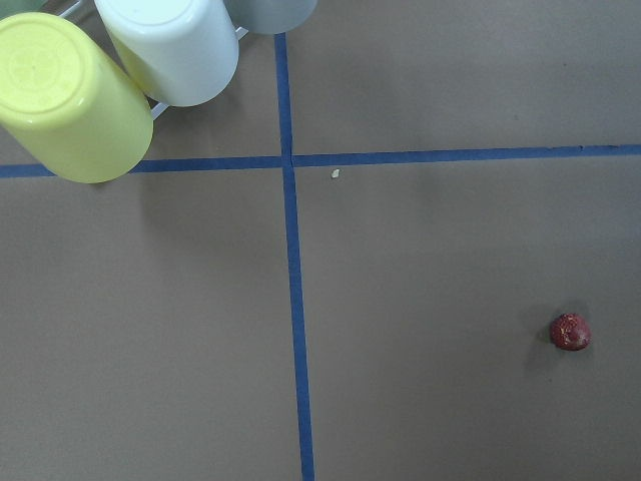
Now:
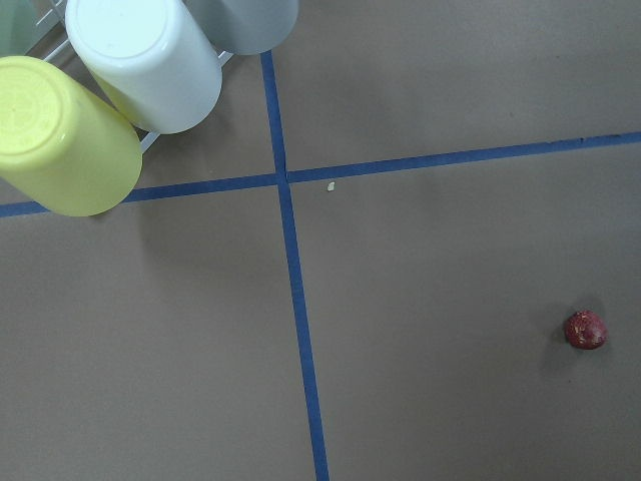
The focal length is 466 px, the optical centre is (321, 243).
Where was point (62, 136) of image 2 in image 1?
[82, 99]
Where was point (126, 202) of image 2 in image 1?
[130, 173]
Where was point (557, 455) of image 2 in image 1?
[533, 450]
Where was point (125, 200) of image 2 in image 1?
[131, 171]
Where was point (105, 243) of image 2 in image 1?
[105, 212]
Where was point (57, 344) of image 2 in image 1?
[49, 310]
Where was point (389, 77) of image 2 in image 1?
[400, 69]
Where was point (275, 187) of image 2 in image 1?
[280, 170]
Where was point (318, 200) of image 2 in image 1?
[322, 187]
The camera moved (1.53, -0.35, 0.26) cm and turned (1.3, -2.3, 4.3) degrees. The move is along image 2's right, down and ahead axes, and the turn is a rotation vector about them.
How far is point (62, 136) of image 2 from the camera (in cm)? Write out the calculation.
Match in image 1: (82, 99)
Lens distortion: small
Without the rotation = (82, 99) rotated by (-1.3, 2.3, -4.3) degrees = (97, 130)
Parallax in x = 97 − 62 = 35 px
Pixels from centre = 97 − 321 = -224 px
Depth = (focal length × move right − pixels from centre × move ahead) / parallax = (466 × 1.53 − (-224) × 0.26) / 35 = (712.98 − (-58.24)) / 35 = 771.22 / 35 = 22.0 cm
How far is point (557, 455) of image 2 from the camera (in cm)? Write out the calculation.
Match in image 1: (533, 450)
Lens distortion: small
Without the rotation = (533, 450) rotated by (-1.3, 2.3, -4.3) degrees = (574, 449)
Parallax in x = 574 − 557 = 17 px
Pixels from centre = 574 − 321 = 253 px
Depth = (focal length × move right − pixels from centre × move ahead) / parallax = (466 × 1.53 − 253 × 0.26) / 17 = (712.98 − 65.78) / 17 = 647.2 / 17 = 38.1 cm
